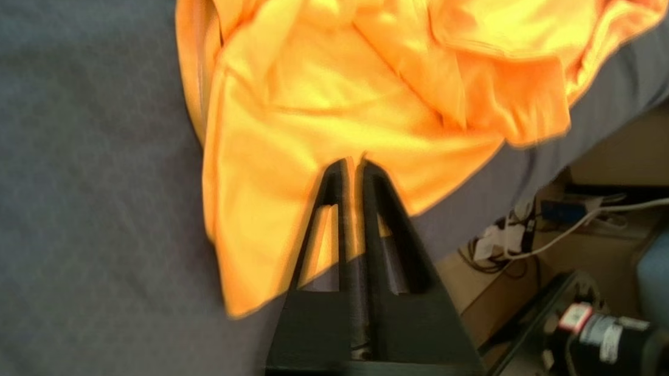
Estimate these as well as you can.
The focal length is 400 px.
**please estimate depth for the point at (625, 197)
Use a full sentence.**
Relative to the camera, the point at (625, 197) sits at a depth of 121.6 centimeters.

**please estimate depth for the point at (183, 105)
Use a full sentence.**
Relative to the camera, the point at (183, 105) sits at a depth of 19.0 centimeters.

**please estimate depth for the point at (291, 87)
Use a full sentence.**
Relative to the camera, the point at (291, 87) sits at a depth of 20.8 centimeters.

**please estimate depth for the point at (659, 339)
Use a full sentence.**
Relative to the camera, the point at (659, 339) sits at a depth of 39.0 centimeters.

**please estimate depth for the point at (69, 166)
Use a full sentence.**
Relative to the camera, the point at (69, 166) sits at a depth of 16.2 centimeters.

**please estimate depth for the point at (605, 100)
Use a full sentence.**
Relative to the camera, the point at (605, 100) sits at a depth of 45.5 centimeters.

